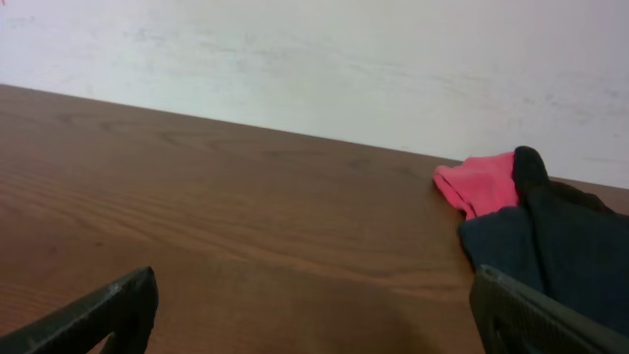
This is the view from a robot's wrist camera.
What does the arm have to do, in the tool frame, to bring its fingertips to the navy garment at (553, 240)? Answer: Right: 0.249 meters / down: 0.126 meters / forward: 0.200 meters
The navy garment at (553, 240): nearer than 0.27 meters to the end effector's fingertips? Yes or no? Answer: No
